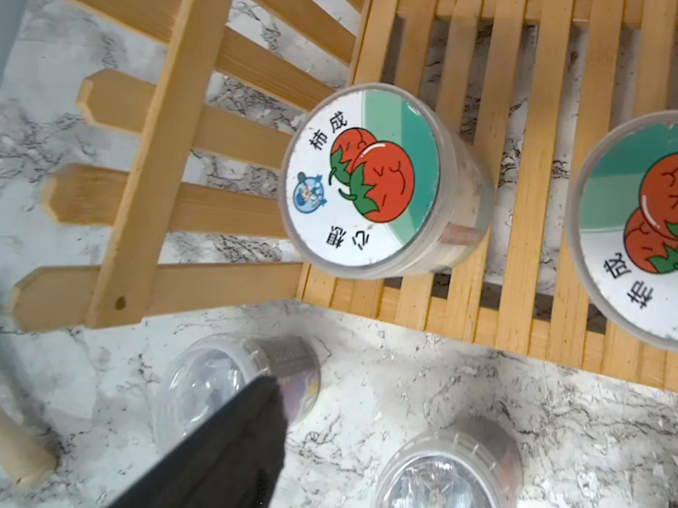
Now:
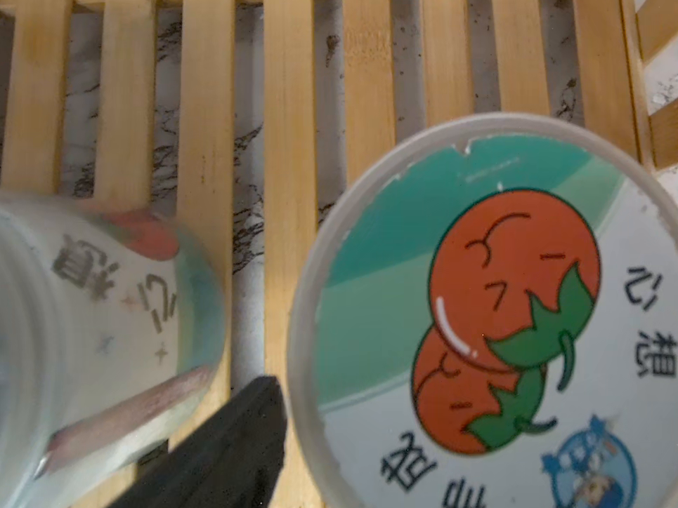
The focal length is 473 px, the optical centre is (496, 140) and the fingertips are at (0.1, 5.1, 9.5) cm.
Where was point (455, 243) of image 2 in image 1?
[657, 171]
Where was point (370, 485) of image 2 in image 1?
[597, 270]
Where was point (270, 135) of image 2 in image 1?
[531, 109]
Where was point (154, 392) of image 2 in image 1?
[467, 230]
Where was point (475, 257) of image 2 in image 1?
[666, 180]
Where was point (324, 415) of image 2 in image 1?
[581, 234]
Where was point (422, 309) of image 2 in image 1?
[635, 198]
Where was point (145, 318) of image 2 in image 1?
[471, 188]
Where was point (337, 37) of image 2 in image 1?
[578, 53]
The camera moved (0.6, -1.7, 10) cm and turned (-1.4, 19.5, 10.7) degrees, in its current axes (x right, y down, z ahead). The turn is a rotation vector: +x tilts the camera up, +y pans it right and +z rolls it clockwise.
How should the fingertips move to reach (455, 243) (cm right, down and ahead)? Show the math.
Match in image 1: (657, 171)
Lens distortion: small
Without the rotation = (657, 171) rotated by (1.4, -19.5, -10.7) degrees = (493, 144)
Disparity in y = 144 - 243 = -99 px
Pixels from centre = 144 - 140 = 4 px
Depth = (focal length * move down - pixels from centre * move ahead) / disparity = (473 * (-1.7) - 4 * 10) / (-99) = (-804.1 - 40) / (-99) = -844.1 / (-99) = 8.5 cm
Right of the camera ~ -0.7 cm
Down from the camera ~ 1.7 cm
Offset = (right, down, depth) - fingertips = (-0.7, 1.7, 8.5) - (0.1, 5.1, 9.5) = (-0.8, -3.4, -1.0) cm
Between the fingers? no
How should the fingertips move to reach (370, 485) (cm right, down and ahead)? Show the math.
Match in image 1: (597, 270)
Lens distortion: small
Without the rotation = (597, 270) rotated by (1.4, -19.5, -10.7) degrees = (456, 249)
Disparity in y = 249 - 485 = -236 px
Pixels from centre = 249 - 140 = 109 px
Depth = (focal length * move down - pixels from centre * move ahead) / disparity = (473 * (-1.7) - 109 * 10) / (-236) = (-804.1 - 1090) / (-236) = -1894.1 / (-236) = 8.0 cm
Right of the camera ~ -2.2 cm
Down from the camera ~ 5.5 cm
Offset = (right, down, depth) - fingertips = (-2.2, 5.5, 8.0) - (0.1, 5.1, 9.5) = (-2.3, 0.4, -1.5) cm
Between the fingers? maybe
